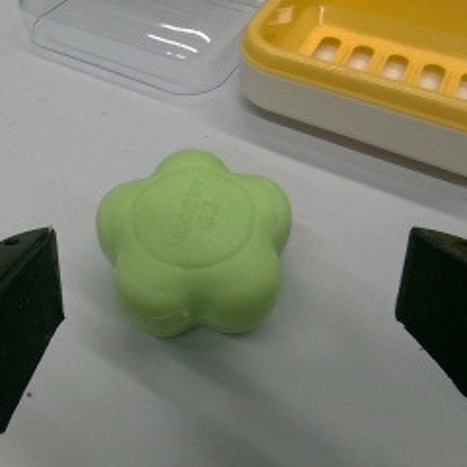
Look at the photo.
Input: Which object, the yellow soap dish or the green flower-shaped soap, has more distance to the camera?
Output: The yellow soap dish.
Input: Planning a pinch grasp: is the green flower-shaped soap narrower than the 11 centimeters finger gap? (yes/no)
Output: Yes.
